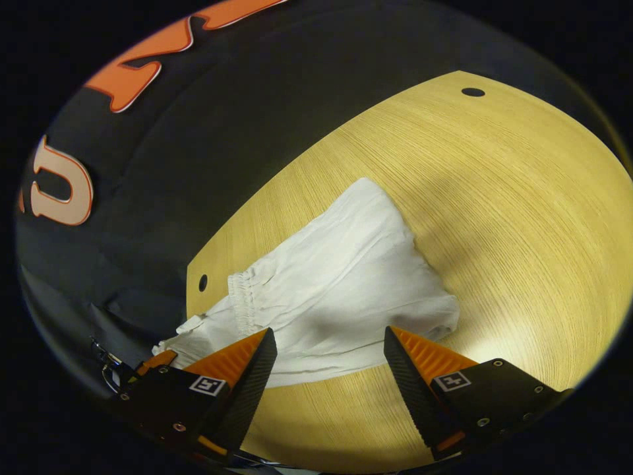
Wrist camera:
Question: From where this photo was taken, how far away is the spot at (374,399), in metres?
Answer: 0.175

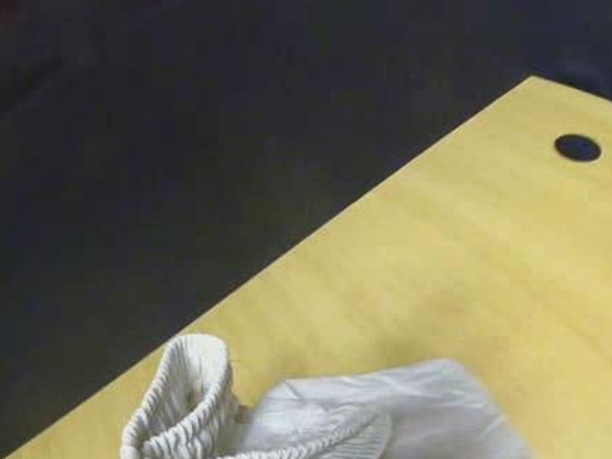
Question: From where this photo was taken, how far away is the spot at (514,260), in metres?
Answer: 0.384

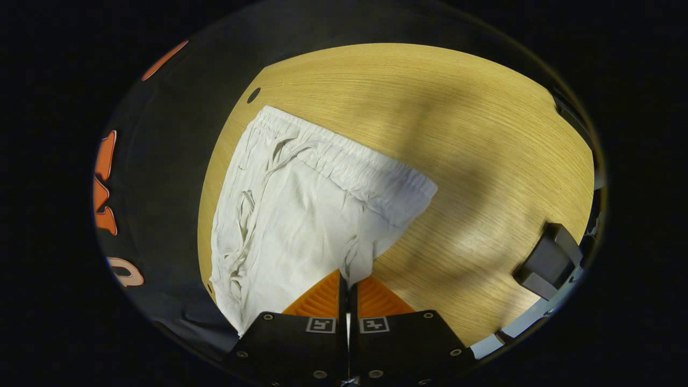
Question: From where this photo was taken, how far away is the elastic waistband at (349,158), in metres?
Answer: 0.158

